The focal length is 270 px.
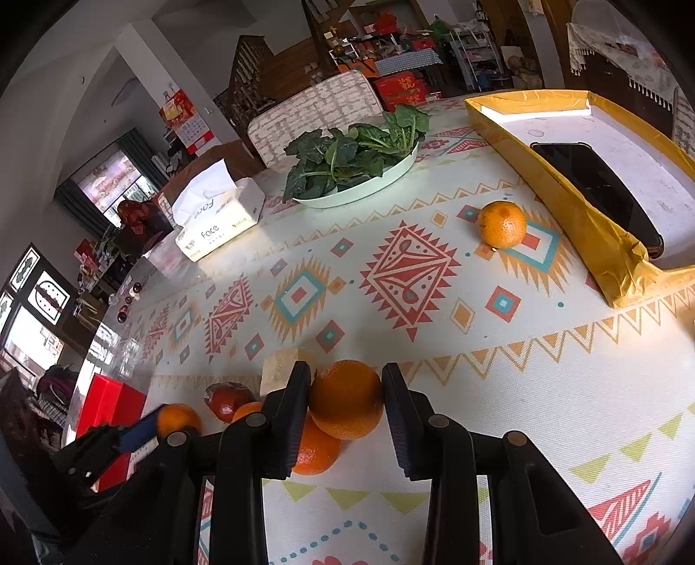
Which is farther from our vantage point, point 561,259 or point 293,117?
point 293,117

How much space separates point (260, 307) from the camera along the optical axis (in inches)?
9.25

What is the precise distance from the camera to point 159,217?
2.958m

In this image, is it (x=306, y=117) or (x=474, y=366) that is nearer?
(x=474, y=366)

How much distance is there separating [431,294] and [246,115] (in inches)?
146.31

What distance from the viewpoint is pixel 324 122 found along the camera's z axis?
66.7cm

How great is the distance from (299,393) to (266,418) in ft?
0.063

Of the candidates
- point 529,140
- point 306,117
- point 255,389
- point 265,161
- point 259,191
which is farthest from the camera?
point 265,161

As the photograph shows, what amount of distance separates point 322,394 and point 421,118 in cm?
27.3

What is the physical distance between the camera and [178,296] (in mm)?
357

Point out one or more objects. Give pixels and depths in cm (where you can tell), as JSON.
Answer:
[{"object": "loose mandarin", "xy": [502, 224], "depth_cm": 13.6}, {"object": "dark phone", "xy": [599, 187]}, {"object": "long yellow cardboard tray", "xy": [608, 243]}]

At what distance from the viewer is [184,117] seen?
1755 millimetres

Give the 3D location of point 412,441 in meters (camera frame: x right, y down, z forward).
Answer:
(0.021, 0.043, 0.070)

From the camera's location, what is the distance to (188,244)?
0.360m

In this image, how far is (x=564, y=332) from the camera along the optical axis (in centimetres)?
10.6

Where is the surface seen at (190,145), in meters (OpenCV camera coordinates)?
(-1.522, -1.539, 2.016)

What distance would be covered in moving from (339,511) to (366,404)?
0.066 meters

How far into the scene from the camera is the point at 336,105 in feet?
2.077
